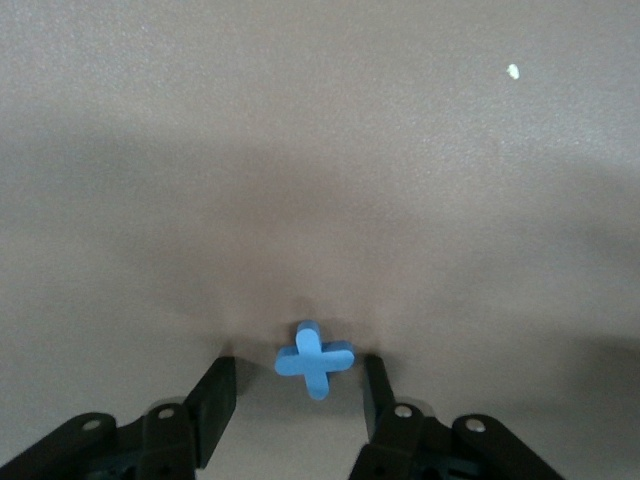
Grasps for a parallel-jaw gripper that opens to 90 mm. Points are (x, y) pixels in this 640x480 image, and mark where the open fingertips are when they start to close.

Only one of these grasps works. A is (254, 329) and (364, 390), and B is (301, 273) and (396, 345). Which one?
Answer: A

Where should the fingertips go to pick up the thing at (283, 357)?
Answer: [[263, 323], [361, 387]]

